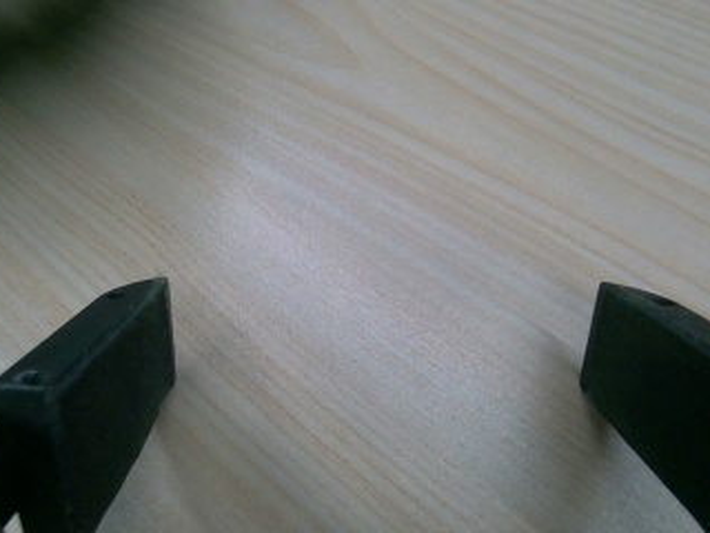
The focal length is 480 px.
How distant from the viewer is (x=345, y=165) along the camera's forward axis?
128 mm

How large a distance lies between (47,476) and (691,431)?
8.2cm

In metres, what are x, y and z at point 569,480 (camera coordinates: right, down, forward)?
(0.040, 0.041, 0.093)

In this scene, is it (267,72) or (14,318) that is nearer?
(14,318)

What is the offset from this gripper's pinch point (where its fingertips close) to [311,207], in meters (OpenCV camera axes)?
(-0.014, -0.021, 0.008)

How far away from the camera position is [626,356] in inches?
3.09

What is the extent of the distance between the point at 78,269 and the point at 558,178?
4.78 inches

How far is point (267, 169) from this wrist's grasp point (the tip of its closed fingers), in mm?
43

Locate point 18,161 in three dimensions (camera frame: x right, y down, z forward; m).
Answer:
(-0.090, -0.028, 0.124)

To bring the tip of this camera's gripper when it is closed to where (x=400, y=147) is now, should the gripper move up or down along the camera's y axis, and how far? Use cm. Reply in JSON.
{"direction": "up", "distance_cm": 3.9}

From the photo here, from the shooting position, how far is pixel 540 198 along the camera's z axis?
125mm

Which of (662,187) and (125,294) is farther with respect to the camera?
(662,187)

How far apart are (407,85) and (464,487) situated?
0.108 meters

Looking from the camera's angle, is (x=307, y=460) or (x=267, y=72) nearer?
(x=307, y=460)

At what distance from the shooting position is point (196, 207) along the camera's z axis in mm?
119

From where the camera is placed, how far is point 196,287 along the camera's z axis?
0.109m

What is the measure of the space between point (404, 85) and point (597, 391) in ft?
0.319

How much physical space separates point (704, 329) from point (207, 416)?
0.086 metres

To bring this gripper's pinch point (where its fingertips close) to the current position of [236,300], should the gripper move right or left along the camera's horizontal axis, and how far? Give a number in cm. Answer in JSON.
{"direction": "left", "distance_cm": 3.0}

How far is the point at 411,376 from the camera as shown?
0.333 ft

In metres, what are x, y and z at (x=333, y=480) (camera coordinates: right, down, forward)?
(-0.004, 0.041, 0.091)

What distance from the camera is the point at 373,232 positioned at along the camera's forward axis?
0.388 feet

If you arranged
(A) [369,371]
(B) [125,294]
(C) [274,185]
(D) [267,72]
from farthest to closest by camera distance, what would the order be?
1. (D) [267,72]
2. (C) [274,185]
3. (A) [369,371]
4. (B) [125,294]

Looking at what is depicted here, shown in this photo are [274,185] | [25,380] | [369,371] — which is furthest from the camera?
[274,185]

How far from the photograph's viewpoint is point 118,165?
4.91 inches

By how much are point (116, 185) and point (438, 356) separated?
91 millimetres

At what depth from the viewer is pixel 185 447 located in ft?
0.304
